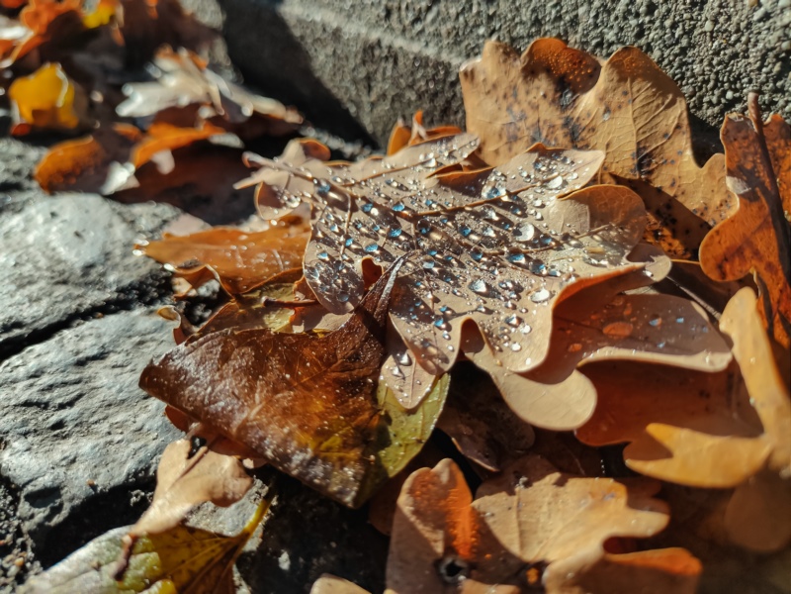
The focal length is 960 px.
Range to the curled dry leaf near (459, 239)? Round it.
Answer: The camera is 9 in from the curled dry leaf near (459, 239).
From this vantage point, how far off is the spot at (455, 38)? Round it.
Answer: Close to 11 in.
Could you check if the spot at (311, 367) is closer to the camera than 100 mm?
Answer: no
